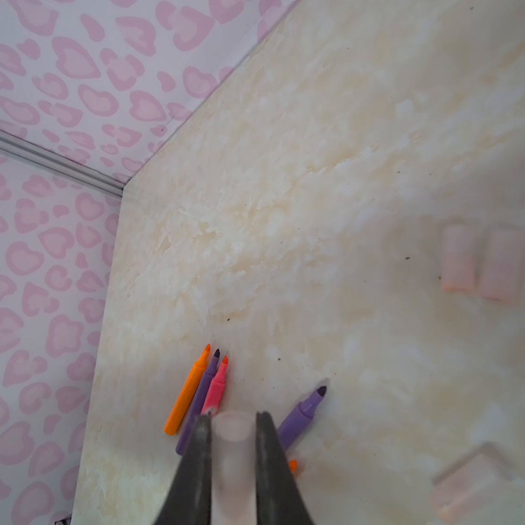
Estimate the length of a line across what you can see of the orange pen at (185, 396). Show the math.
Actual span ≈ 11.7 cm
Edges: (168, 434), (210, 345)
Span in the image = √((210 - 168)² + (434 - 345)²) = 98 px
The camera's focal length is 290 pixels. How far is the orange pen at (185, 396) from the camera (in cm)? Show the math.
Distance = focal length · actual span / span in the image = 290 · 11.7 / 98 = 34.6 cm
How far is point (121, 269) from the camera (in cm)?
64.0
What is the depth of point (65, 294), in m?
0.704
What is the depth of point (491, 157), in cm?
17.9
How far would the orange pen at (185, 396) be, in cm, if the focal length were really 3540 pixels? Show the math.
Distance = focal length · actual span / span in the image = 3540 · 11.7 / 98 = 422.6 cm
